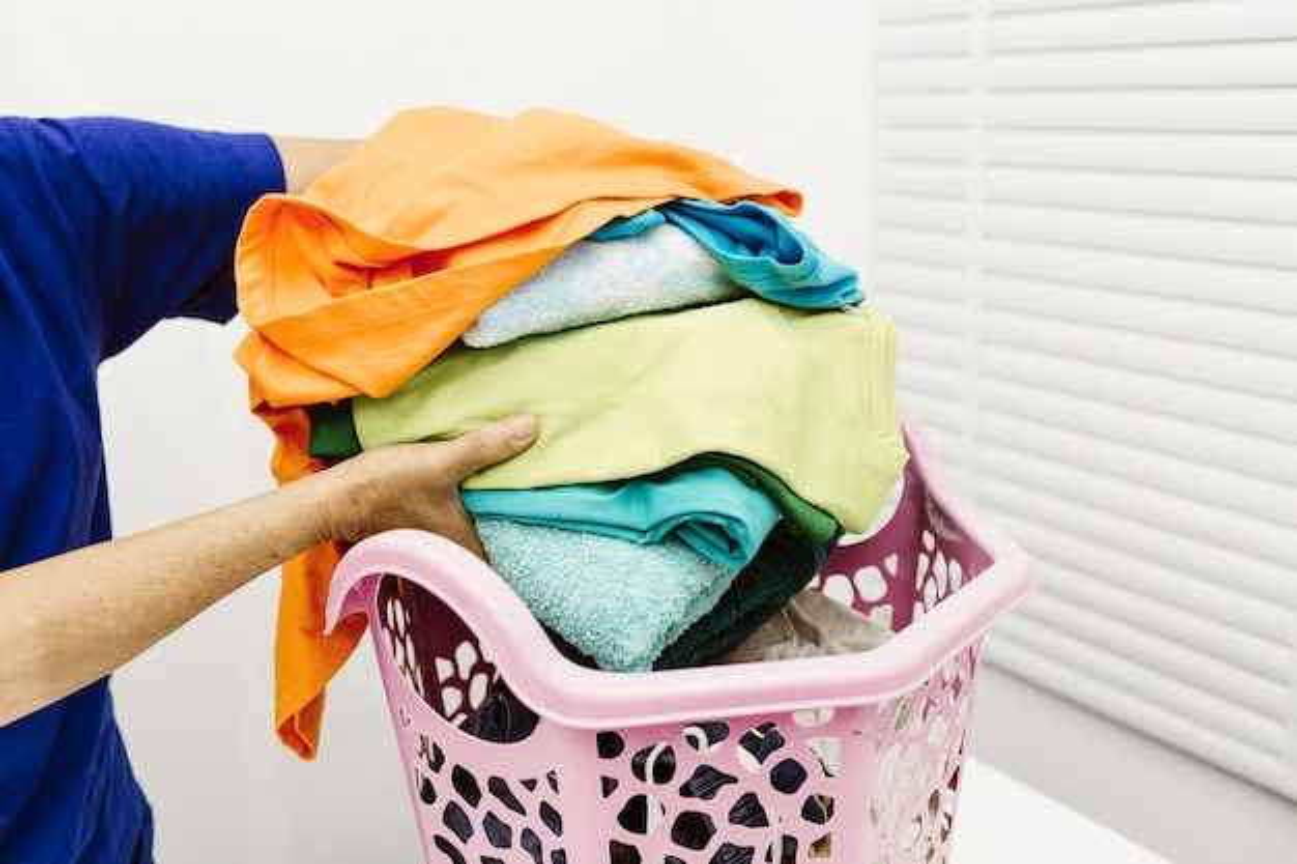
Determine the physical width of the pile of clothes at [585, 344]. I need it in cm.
41.8 cm.
